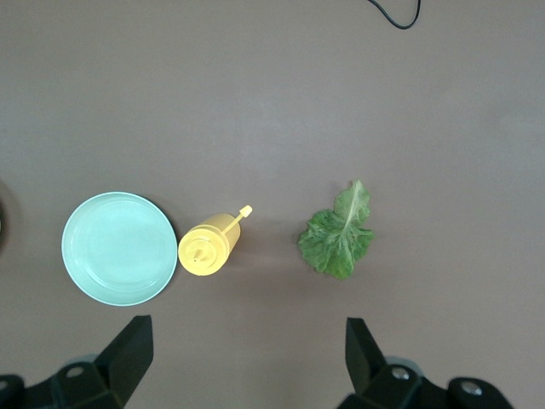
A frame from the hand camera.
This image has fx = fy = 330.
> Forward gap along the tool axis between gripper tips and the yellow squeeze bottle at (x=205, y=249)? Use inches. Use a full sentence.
Measured along the approach axis, the fingertips are short of the yellow squeeze bottle at (x=205, y=249) by 9.6 inches.
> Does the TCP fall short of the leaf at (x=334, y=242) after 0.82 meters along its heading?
no
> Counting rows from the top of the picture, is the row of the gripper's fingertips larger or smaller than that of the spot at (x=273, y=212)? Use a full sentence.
The row number is larger for the gripper's fingertips.
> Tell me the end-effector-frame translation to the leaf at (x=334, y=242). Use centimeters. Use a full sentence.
Using the gripper's own axes, the move from the fingertips to the leaf at (x=334, y=242) is 11.7 centimeters to the right, 5.0 centimeters down and 40.1 centimeters forward.
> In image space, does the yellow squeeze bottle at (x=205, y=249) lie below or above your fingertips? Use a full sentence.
The yellow squeeze bottle at (x=205, y=249) appears above the fingertips in the picture.
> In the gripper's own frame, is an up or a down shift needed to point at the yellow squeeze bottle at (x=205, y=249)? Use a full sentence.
In the gripper's frame, the vertical direction toward the yellow squeeze bottle at (x=205, y=249) is down.
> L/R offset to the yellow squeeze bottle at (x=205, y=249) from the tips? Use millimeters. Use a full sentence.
Compared with the fingertips, the yellow squeeze bottle at (x=205, y=249) sits off to the side by 72 millimeters to the left.
